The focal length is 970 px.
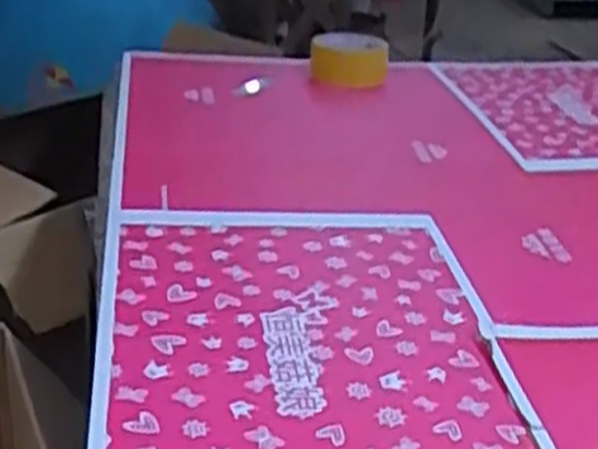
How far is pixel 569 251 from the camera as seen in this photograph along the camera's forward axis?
2.825 ft

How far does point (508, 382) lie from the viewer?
2.147 feet

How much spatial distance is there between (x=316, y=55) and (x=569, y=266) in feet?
2.134

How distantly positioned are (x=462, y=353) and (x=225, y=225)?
0.873ft

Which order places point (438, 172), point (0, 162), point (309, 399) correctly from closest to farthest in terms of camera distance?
point (309, 399) < point (438, 172) < point (0, 162)

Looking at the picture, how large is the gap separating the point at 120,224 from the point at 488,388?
37.0 centimetres

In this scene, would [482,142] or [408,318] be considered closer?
[408,318]

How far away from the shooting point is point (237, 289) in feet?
2.468

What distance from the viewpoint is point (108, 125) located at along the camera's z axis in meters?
1.337

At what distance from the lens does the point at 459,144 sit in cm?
113.5

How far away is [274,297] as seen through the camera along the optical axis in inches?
29.14

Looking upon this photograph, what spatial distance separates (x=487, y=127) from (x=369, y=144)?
16.5cm

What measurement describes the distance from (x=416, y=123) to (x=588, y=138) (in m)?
0.210

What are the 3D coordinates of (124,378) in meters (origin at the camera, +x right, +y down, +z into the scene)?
(-0.111, 0.098, 0.623)

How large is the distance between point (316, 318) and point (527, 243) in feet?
0.839

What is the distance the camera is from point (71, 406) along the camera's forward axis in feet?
3.003

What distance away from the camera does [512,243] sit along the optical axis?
890 mm

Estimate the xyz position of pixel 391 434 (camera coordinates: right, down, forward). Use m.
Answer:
(0.057, 0.129, 0.595)

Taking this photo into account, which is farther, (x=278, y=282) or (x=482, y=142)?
(x=482, y=142)

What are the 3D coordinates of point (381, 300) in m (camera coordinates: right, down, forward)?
(0.064, 0.059, 0.755)

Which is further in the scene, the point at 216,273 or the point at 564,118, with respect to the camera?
the point at 564,118

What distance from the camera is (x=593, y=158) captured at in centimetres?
110.0

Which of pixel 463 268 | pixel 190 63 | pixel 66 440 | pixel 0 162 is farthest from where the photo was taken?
pixel 190 63
